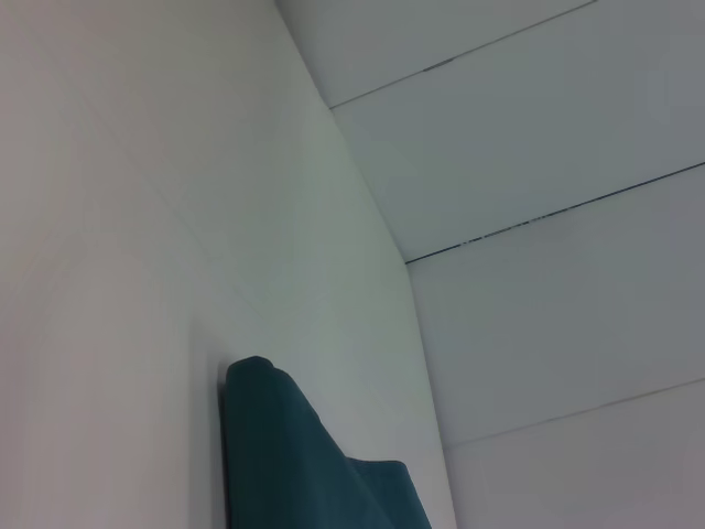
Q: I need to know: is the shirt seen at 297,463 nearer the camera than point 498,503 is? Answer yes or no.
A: Yes
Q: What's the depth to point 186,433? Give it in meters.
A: Maybe 0.330 meters.
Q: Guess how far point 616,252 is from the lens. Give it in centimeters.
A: It's about 107.7 centimeters away.
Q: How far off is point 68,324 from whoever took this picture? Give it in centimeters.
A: The depth is 27.1 centimeters.
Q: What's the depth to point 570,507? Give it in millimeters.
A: Approximately 887 millimeters.
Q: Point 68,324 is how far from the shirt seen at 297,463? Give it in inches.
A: My estimate is 5.5 inches.
